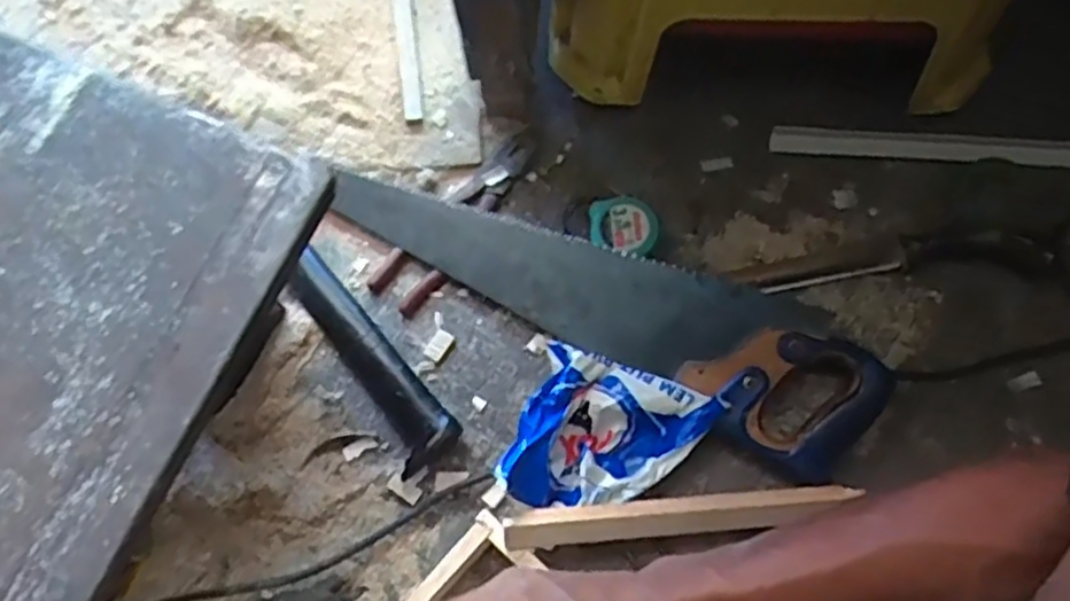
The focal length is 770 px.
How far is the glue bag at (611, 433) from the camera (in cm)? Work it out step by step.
Endpoints: (546, 341), (724, 414)
Actual size ≈ 14.1 cm
Size in the image = sqrt((724 - 546)^2 + (414 - 341)^2) = 192 px
Distance from the camera = focal length * actual size / size in the image = 770 * 14.1 / 192 = 56.5 cm
